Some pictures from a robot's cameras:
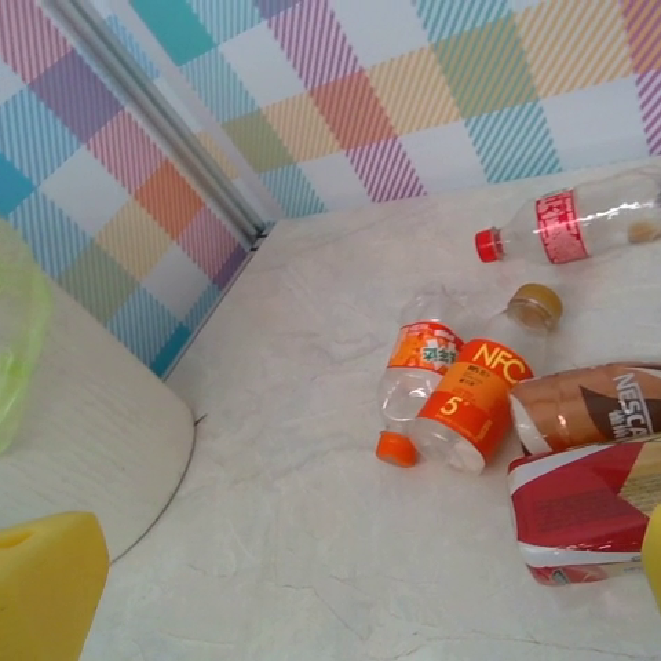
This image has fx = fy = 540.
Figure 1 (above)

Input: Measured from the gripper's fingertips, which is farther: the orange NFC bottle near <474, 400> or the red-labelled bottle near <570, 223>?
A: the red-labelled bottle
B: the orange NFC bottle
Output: A
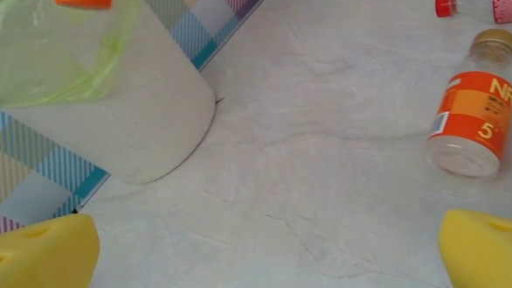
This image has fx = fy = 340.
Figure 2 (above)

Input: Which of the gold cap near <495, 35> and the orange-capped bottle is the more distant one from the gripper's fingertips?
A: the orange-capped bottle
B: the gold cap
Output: B
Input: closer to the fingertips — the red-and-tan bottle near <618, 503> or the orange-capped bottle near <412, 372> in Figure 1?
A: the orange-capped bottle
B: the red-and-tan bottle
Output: B
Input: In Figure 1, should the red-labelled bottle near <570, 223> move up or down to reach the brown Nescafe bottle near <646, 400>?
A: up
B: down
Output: B
